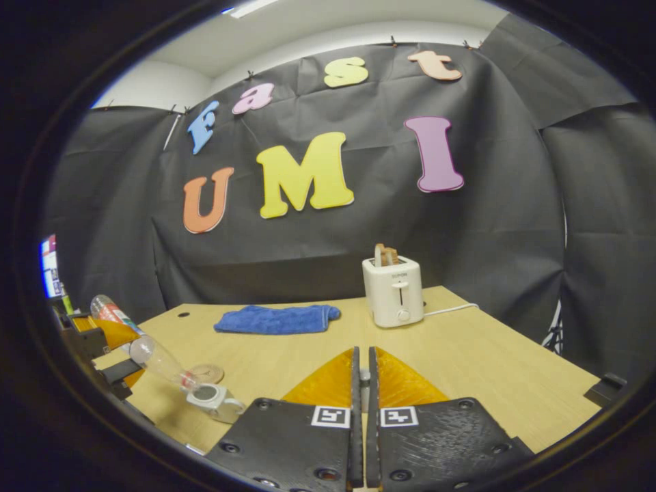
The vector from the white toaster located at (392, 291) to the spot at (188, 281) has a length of ninety-eight centimetres.
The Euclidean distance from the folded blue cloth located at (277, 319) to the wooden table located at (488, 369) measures fifty-six centimetres.
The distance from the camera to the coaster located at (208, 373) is thirty-five centimetres.
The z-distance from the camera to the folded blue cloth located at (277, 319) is sixty-two centimetres.
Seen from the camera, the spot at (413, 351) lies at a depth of thirty-seven centimetres.
